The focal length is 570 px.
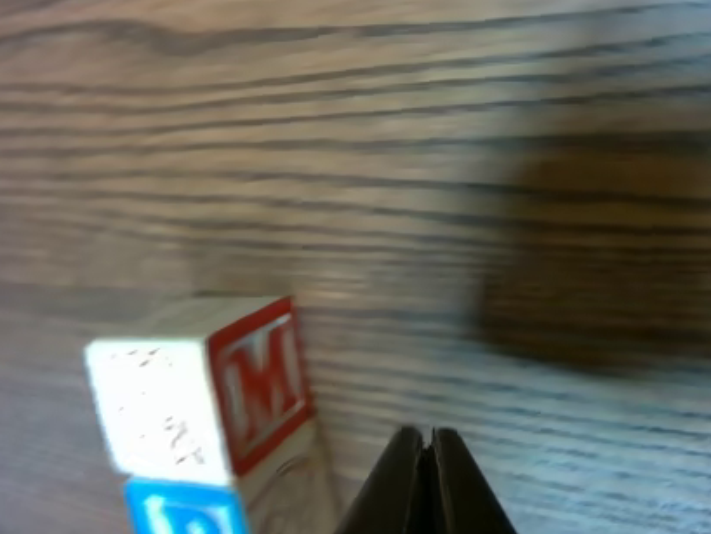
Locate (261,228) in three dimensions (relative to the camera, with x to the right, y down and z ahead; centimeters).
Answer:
(-2.1, -0.9, 13.2)

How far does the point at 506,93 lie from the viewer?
0.327ft

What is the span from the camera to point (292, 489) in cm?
12.7

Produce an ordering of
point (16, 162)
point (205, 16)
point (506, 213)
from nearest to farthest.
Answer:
point (506, 213), point (205, 16), point (16, 162)

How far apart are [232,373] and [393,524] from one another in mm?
60

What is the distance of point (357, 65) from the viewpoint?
0.112 metres

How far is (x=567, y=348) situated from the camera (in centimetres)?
10.5

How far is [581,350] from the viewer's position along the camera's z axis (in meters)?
0.104

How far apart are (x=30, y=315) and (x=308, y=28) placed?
124 millimetres

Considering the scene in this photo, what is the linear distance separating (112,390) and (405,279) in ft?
0.208

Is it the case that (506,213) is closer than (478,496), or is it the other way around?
(478,496)

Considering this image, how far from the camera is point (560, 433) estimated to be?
110 mm

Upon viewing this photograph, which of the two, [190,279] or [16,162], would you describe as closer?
[190,279]

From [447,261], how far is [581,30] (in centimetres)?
4.9

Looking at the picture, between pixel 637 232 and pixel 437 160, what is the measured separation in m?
0.039

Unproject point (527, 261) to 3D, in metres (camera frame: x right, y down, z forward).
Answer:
(0.033, -0.001, 0.105)

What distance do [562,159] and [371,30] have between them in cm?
4.5

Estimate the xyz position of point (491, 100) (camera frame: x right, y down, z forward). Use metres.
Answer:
(0.025, -0.031, 0.101)

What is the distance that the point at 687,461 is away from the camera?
0.099 metres

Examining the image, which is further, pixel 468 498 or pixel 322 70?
pixel 322 70

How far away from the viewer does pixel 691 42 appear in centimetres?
8.4

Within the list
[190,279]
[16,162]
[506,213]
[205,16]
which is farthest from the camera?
[16,162]

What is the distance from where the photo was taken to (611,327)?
0.329ft
